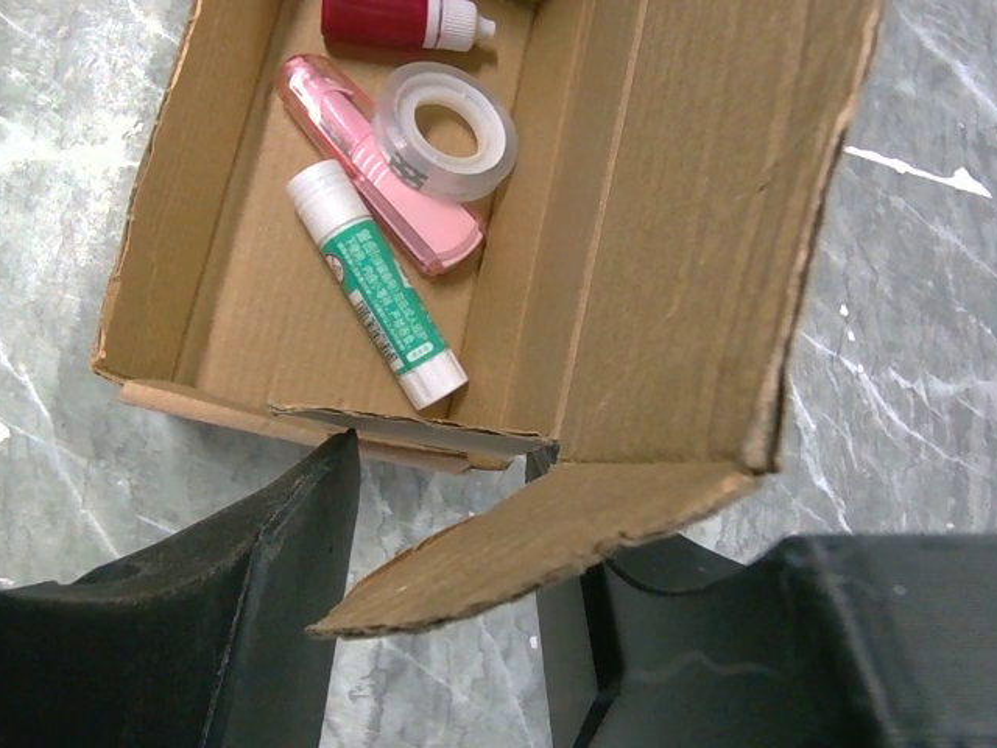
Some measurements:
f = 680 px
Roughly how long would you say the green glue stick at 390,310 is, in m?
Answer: Roughly 0.083 m.
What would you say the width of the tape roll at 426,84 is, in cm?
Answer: Approximately 4.8 cm.
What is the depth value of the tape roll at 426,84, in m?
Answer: Its depth is about 0.225 m.
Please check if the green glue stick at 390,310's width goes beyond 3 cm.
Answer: nope
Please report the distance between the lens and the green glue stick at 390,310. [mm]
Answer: Estimated at 209 mm.
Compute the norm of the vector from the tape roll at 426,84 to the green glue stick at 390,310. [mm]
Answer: approx 79 mm
